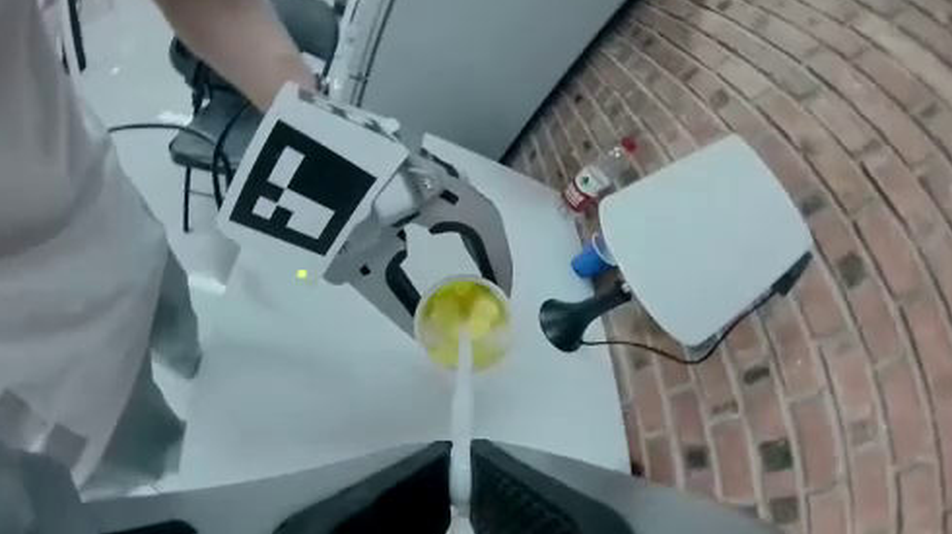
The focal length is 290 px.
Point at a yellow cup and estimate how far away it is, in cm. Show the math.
Pixel: (473, 305)
Opposite edges: (414, 323), (510, 323)
Apparent span = 510 - 414 = 96 px
Real span ~ 6.9 cm
Distance from the camera = focal length * real span / apparent span = 290 * 6.9 / 96 = 20.8 cm
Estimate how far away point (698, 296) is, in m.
0.242
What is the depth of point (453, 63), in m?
0.652
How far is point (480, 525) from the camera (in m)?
0.094
